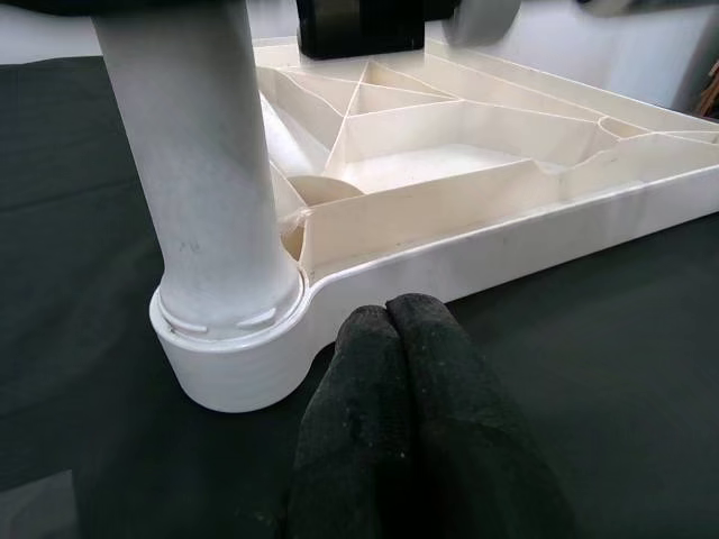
Along the viewing direction, how far away is the surface at column 260, row 363?
A) 0.148 meters
B) 0.080 meters
C) 0.271 meters
Answer: A) 0.148 meters
Report the point-to-point distance between the corner socket near column 230, row 349 and the surface at column 546, row 365.
A) 0.120 meters
B) 0.062 meters
Answer: A) 0.120 meters
Compare the surface at column 56, row 215 with the corner socket near column 230, row 349: which one is closer to the camera?
A) the corner socket near column 230, row 349
B) the surface at column 56, row 215
Answer: A) the corner socket near column 230, row 349
The surface at column 615, row 219: more than 0.1 meters from the lens or not?
A) No
B) Yes
Answer: B) Yes
what is distance of the surface at column 546, row 365 to the camera
A) 0.100 meters
B) 0.179 meters
Answer: B) 0.179 meters
dist the surface at column 498, row 403 to the surface at column 6, row 263?
A) 0.091 meters
B) 0.254 meters
C) 0.180 meters
D) 0.128 meters
Answer: B) 0.254 meters
Please tell me the depth of the surface at column 6, row 263 as seen from the camera.
A) 0.457 meters
B) 0.224 meters
C) 1.906 meters
D) 0.934 meters
Answer: B) 0.224 meters
